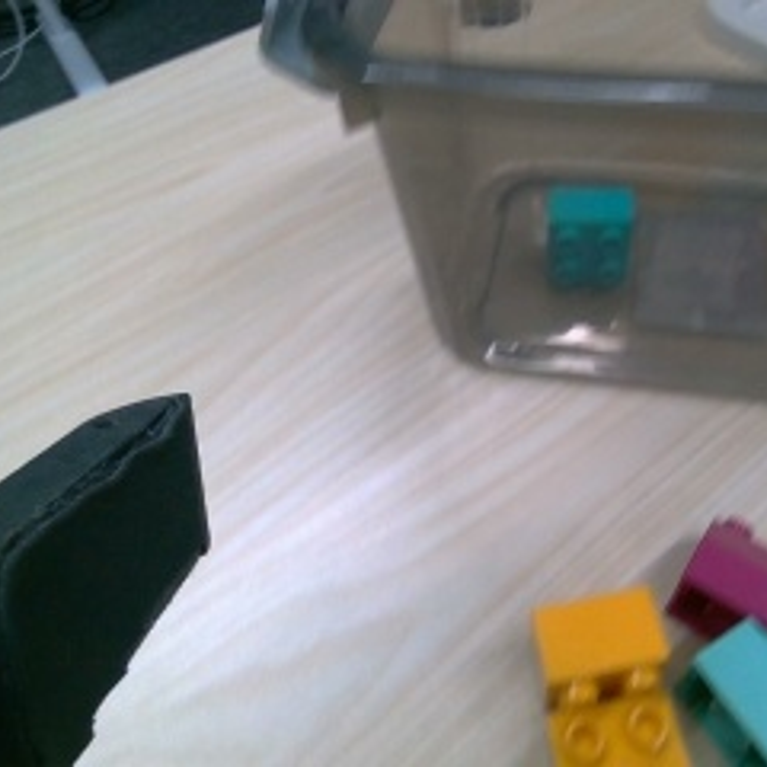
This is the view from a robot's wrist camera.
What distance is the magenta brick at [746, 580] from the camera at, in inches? The depth is 7in.
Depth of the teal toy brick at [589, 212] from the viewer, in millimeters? The camera is 180mm from the teal toy brick at [589, 212].
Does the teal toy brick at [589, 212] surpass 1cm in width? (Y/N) Y
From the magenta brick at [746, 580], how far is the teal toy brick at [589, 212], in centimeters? roughly 10cm
